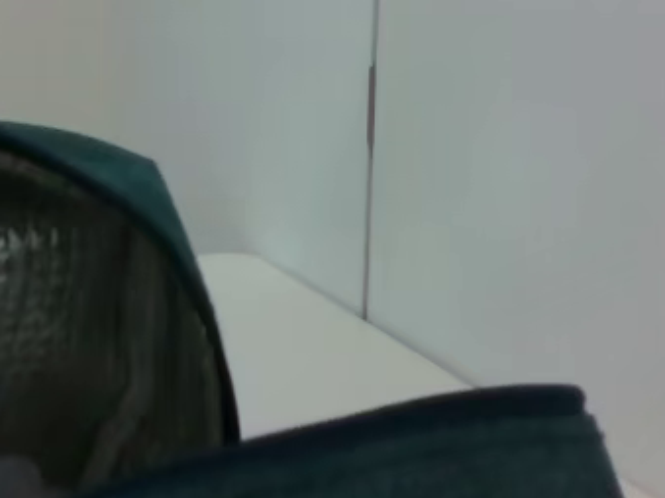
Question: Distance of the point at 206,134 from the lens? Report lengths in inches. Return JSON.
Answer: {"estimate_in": 30.5}

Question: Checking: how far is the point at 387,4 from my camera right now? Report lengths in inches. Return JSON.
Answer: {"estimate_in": 23.0}

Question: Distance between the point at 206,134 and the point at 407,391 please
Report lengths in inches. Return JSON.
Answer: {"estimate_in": 10.6}

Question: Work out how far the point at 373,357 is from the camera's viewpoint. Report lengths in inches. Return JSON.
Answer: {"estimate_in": 24.1}

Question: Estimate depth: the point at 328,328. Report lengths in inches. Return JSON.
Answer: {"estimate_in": 25.5}

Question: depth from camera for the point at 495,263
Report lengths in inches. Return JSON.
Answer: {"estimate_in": 21.6}

